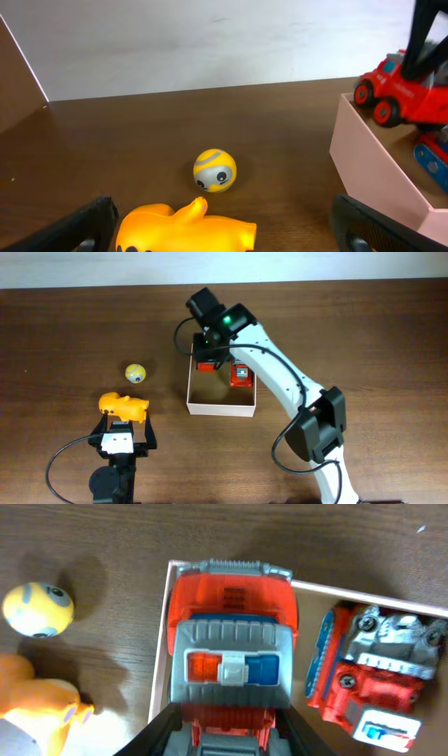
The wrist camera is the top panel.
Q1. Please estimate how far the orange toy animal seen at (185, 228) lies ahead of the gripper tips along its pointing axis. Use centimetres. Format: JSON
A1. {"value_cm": 8.3}

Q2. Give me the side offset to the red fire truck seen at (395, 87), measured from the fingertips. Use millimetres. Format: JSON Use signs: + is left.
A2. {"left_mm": -179}

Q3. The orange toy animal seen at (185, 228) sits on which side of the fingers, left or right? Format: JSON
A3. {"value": "left"}

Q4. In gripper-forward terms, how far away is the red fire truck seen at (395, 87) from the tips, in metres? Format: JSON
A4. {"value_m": 0.159}

